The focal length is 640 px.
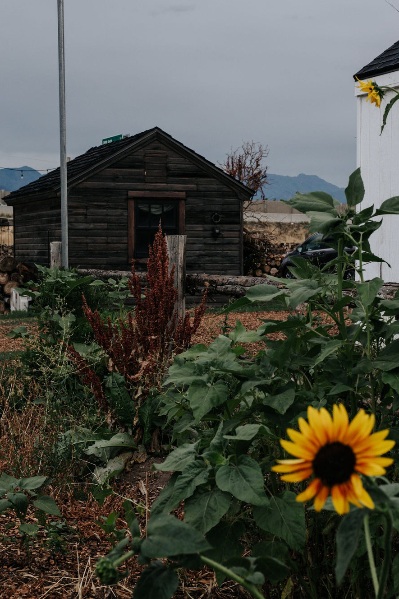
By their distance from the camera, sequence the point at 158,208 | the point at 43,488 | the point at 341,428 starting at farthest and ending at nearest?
the point at 158,208
the point at 43,488
the point at 341,428

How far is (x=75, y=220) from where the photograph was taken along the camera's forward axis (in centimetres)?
1371

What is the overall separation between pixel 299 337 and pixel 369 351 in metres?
0.20

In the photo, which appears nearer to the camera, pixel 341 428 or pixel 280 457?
pixel 341 428

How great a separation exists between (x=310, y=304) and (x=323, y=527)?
649 mm

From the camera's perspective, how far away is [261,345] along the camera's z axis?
20.0 ft

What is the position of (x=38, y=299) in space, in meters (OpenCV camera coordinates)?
(-1.25, 0.00, 4.98)

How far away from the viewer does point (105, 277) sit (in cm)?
841

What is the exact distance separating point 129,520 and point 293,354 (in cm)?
72

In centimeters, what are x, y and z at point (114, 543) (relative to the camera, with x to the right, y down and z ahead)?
(-28, 81, 214)

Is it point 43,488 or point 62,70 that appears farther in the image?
point 62,70

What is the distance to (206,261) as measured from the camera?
14.7 metres

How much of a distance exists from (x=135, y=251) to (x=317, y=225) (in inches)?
501

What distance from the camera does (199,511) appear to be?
4.58 ft

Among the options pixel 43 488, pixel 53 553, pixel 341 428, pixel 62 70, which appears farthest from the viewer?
pixel 62 70

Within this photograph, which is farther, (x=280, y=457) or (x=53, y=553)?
(x=53, y=553)

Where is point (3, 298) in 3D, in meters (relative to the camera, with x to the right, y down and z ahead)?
(-4.31, -0.03, 14.02)

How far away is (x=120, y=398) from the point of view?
321 centimetres

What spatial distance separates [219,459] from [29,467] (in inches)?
73.5

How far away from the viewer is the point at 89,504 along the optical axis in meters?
2.84

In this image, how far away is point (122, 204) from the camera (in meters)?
14.0

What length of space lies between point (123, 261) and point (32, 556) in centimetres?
1183

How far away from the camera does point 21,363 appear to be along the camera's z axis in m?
4.92
